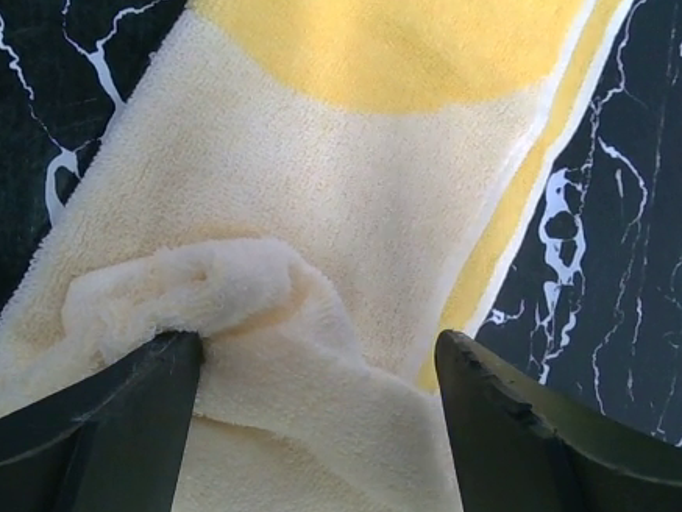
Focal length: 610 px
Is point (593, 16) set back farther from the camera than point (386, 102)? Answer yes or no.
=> Yes
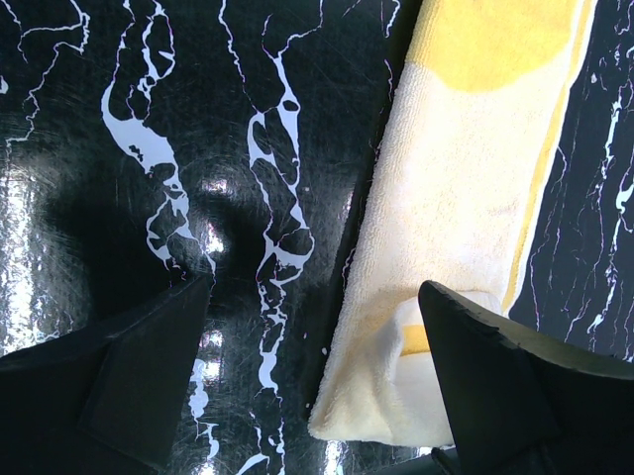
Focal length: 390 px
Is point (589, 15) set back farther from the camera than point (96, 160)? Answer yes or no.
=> Yes
